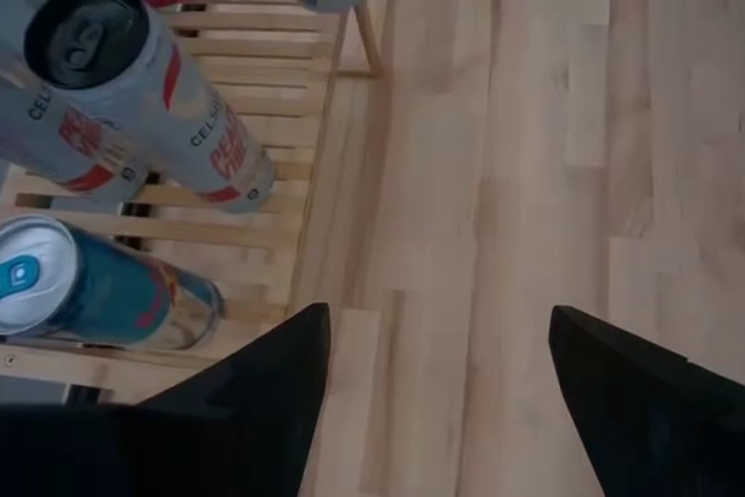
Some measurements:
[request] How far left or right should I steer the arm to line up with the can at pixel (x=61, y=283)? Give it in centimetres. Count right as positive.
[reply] -15.0
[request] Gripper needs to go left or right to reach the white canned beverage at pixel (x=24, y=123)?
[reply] left
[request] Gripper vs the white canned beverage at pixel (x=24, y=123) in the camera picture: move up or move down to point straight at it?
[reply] up
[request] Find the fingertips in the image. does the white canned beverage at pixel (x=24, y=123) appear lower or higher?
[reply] higher
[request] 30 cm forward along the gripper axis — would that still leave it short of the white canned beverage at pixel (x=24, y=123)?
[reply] no
